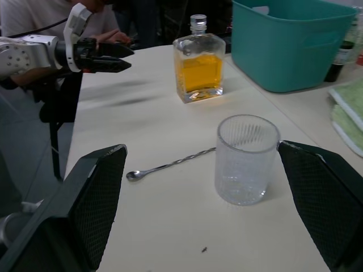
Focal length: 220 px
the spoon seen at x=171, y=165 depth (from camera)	331 mm
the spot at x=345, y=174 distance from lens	66 mm
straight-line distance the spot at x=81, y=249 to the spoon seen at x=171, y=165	269 mm
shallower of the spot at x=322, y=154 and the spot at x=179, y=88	the spot at x=322, y=154
